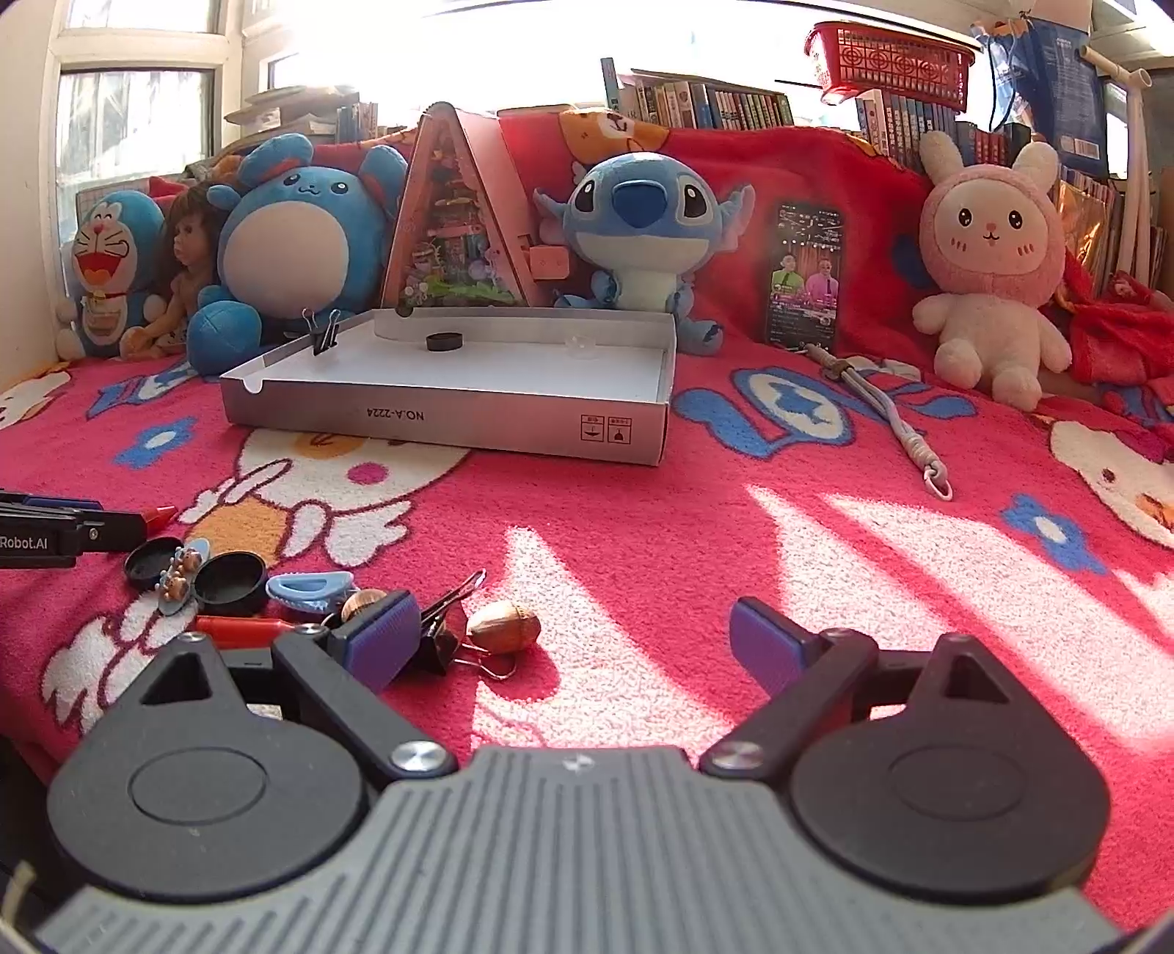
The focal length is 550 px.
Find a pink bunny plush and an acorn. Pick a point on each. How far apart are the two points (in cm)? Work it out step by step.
Pink bunny plush: at (992, 236), depth: about 37.1 cm
Acorn: at (499, 627), depth: about 16.9 cm
Gap across the image: about 49.2 cm
Depth gap = 37.1 - 16.9 = 20.2 cm
Total distance = sqrt(gap across the image^2 + depth gap^2) = sqrt(49.2^2 + 20.2^2) = 53.2 cm
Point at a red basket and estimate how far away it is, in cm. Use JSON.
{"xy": [858, 57], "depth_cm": 44.2}
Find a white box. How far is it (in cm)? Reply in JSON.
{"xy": [495, 405], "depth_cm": 28.7}
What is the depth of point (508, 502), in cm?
25.7
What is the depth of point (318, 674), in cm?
7.1
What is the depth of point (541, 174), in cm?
54.3
